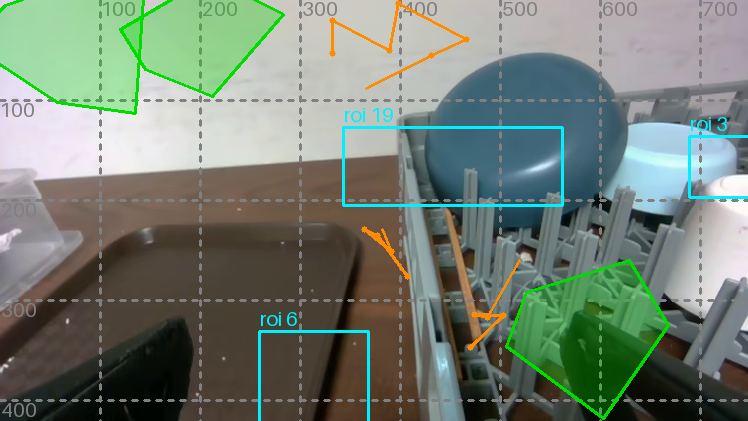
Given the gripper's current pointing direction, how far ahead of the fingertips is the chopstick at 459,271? 20.6 cm.
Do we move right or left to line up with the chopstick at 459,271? Right.
